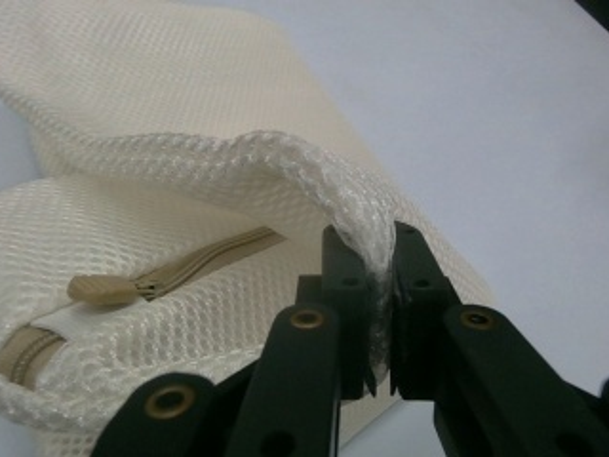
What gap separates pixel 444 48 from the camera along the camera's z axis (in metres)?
0.38

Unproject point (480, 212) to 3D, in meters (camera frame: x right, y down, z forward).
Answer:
(0.128, -0.012, 0.293)

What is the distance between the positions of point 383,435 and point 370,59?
291mm

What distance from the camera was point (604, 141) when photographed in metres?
0.36

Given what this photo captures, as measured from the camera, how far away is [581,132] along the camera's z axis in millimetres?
359

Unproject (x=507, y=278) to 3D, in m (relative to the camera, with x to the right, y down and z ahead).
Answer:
(0.138, 0.034, 0.272)

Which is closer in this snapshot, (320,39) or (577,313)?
(577,313)

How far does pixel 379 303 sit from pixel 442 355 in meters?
0.02

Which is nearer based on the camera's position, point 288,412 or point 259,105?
point 288,412

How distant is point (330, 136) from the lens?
1.006 ft

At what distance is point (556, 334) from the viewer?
0.26 metres

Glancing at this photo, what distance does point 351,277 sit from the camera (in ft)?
0.27

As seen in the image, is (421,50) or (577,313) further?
(421,50)

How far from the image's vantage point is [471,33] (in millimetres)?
396

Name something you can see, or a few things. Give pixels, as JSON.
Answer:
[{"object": "mesh bag", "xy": [162, 191]}]

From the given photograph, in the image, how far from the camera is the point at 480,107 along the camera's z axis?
1.138 feet

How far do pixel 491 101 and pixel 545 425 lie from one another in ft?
1.18

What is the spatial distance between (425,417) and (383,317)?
0.550 ft
